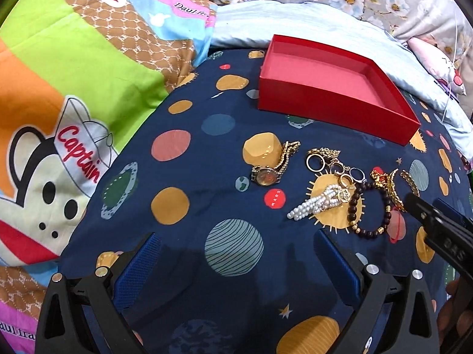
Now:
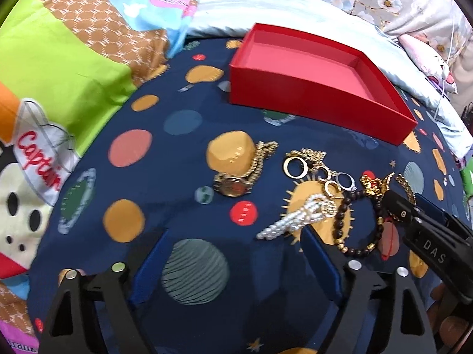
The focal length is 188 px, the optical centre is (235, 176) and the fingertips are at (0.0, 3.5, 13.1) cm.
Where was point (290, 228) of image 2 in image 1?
[313, 210]
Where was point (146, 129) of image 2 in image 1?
[185, 130]
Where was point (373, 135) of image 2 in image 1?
[381, 136]
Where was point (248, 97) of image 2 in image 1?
[274, 104]
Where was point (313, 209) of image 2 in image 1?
[331, 195]
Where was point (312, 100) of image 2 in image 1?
[328, 107]
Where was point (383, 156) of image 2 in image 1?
[390, 155]
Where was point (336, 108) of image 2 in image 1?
[348, 113]
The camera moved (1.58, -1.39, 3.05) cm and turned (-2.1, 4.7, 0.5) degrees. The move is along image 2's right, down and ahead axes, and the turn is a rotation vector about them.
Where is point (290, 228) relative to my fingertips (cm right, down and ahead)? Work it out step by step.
Same point in image 1: (313, 210)
Lens distortion: small
Without the rotation = (313, 210) rotated by (2.1, -4.7, -0.5) degrees = (295, 201)
Shift in y = 201 - 228 = -27 px
Pixels from centre = 201 - 176 = 25 px
Depth = (focal length * move down - pixels from centre * move ahead) / shift = (188 * (-1.39) - 25 * 3.05) / (-27) = (-261.32 - 76.25) / (-27) = -337.57 / (-27) = 12.5 cm
Right of the camera ~ 3.9 cm
Down from the camera ~ 3.7 cm
Offset = (right, down, depth) - fingertips = (3.9, 3.7, 12.5) - (0.0, 3.5, 13.1) = (3.9, 0.2, -0.6) cm
Between the fingers? maybe
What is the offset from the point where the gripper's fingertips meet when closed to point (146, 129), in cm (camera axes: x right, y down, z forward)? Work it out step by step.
Same point in image 1: (185, 130)
Lens distortion: too large to triangulate
Depth ~ 18.0 cm
Right of the camera ~ -9.5 cm
Down from the camera ~ -5.0 cm
Offset = (right, down, depth) - fingertips = (-9.5, -5.0, 18.0) - (0.0, 3.5, 13.1) = (-9.5, -8.5, 4.9) cm
Between the fingers? no
